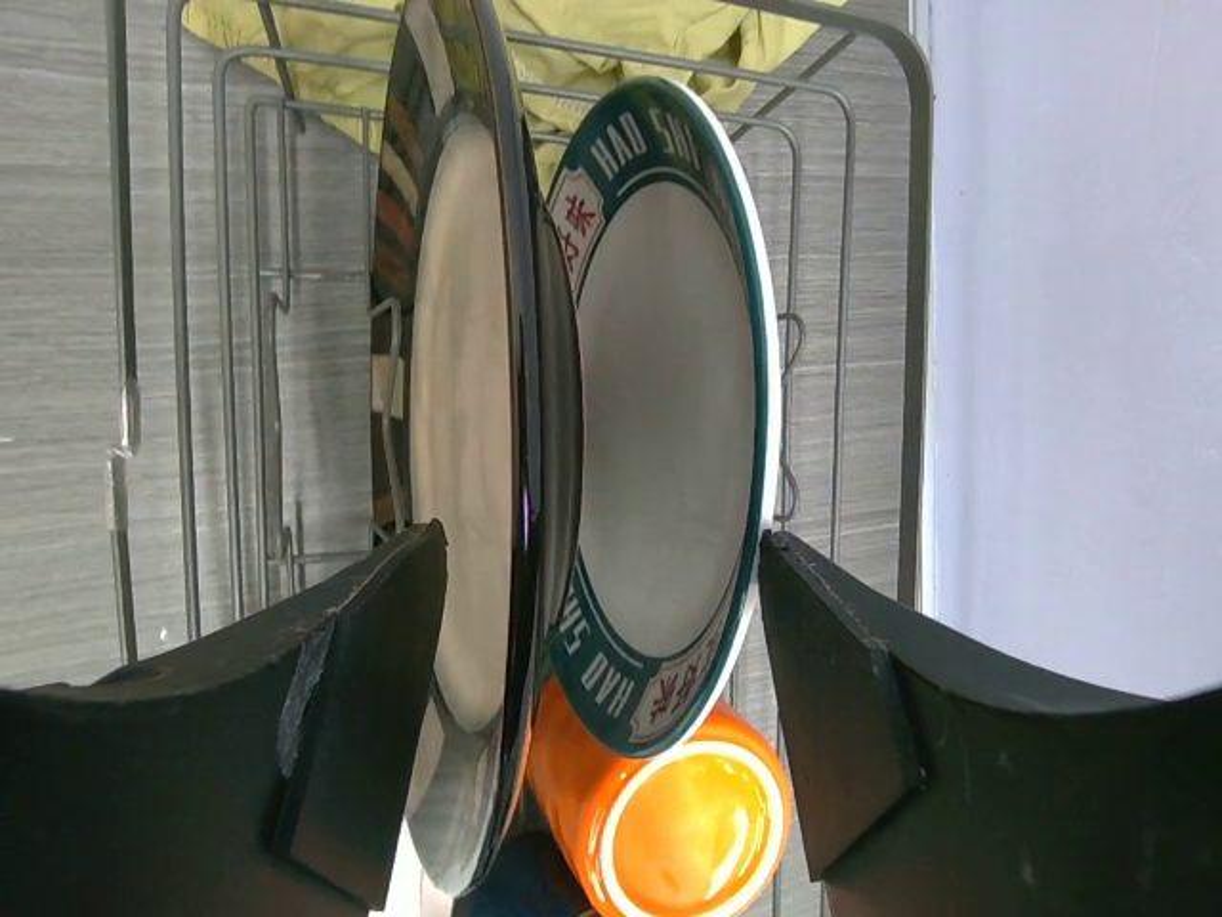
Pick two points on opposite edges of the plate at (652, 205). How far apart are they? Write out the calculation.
True size ≈ 16.6 cm
Edges: (663, 750), (666, 81)
Size in the image = sqrt((666 - 663)^2 + (750 - 81)^2) = 669 px
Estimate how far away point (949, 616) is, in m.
0.476
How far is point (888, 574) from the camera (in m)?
0.413
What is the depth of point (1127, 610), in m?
0.368
